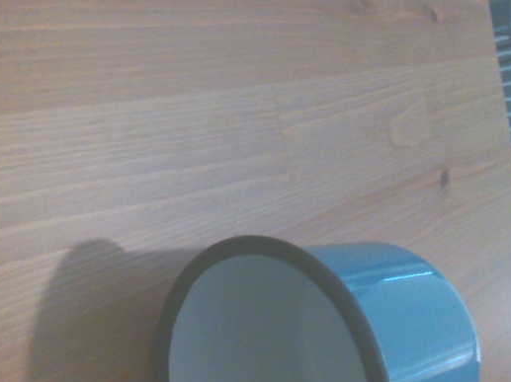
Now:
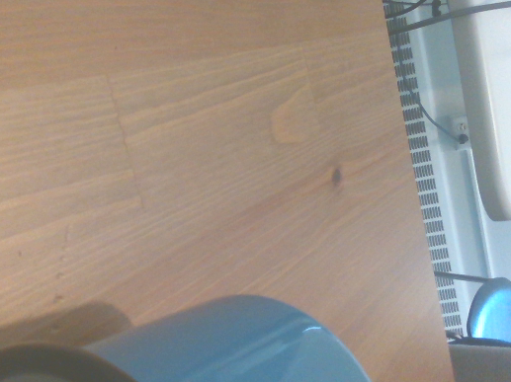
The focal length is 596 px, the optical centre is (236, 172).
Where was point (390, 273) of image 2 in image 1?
[492, 271]
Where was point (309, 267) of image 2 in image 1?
[417, 251]
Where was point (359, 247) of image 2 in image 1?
[462, 242]
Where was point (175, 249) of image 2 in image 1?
[312, 216]
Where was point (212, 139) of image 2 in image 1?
[342, 137]
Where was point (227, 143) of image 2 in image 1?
[354, 141]
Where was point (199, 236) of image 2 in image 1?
[329, 209]
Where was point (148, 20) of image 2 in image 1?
[301, 45]
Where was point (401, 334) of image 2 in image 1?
[500, 326]
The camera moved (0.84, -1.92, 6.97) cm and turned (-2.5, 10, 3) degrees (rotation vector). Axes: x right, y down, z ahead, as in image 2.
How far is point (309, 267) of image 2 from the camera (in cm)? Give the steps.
Match in image 1: (417, 251)
Lens distortion: small
With the camera's turn undone = (417, 251) rotated by (2.5, -10, -3) degrees = (311, 216)
Parallax in y = 216 - 267 = -51 px
Pixels from centre = 216 - 172 = 44 px
Depth = (focal length * move down - pixels from centre * move ahead) / parallax = (596 * (-1.92) - 44 * 6.97) / (-51) = (-1144.32 - 306.68) / (-51) = -1451 / (-51) = 28.5 cm
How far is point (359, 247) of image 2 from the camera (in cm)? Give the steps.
Match in image 1: (462, 242)
Lens distortion: small
With the camera's turn undone = (462, 242) rotated by (2.5, -10, -3) degrees = (351, 204)
Parallax in y = 204 - 247 = -43 px
Pixels from centre = 204 - 172 = 32 px
Depth = (focal length * move down - pixels from centre * move ahead) / parallax = (596 * (-1.92) - 32 * 6.97) / (-43) = (-1144.32 - 223.04) / (-43) = -1367.36 / (-43) = 31.8 cm
